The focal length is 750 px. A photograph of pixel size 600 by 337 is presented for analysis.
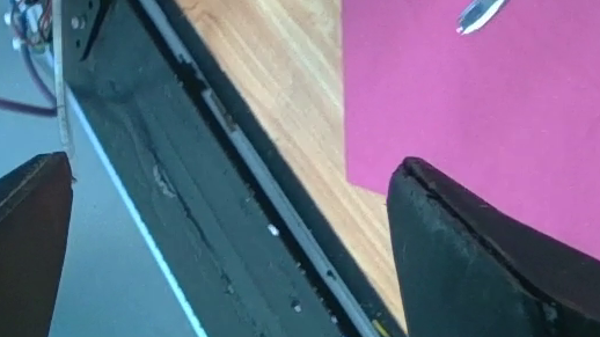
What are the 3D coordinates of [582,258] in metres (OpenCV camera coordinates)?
(0.034, 0.011, 0.096)

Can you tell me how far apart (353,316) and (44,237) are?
29.3cm

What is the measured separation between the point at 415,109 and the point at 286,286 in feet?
0.488

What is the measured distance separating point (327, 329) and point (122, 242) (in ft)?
0.717

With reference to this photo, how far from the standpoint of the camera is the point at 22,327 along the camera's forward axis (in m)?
0.114

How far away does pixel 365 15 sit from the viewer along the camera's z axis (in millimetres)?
343

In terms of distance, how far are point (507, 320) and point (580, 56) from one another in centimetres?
20.9

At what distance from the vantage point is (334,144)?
38.0cm

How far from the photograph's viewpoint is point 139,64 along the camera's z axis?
1.633ft

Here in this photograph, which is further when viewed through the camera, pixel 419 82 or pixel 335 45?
pixel 335 45

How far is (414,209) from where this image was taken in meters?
0.127

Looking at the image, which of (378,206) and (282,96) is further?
(282,96)

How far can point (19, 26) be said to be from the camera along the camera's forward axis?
615 millimetres

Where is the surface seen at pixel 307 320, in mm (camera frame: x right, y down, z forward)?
(3, 83, 428)

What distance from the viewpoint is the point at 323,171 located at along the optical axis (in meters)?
0.392

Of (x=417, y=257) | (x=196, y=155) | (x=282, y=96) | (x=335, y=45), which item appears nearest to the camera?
(x=417, y=257)

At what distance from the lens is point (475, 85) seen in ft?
1.014

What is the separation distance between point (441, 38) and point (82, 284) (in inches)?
17.45

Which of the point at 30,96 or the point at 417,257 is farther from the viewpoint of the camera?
the point at 30,96

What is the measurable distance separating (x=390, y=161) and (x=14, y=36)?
413mm

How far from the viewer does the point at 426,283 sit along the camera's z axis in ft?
0.395

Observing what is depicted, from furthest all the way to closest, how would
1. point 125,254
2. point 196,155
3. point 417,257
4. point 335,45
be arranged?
point 125,254
point 196,155
point 335,45
point 417,257

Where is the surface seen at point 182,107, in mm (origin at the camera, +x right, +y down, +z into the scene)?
(-75, -39, 472)
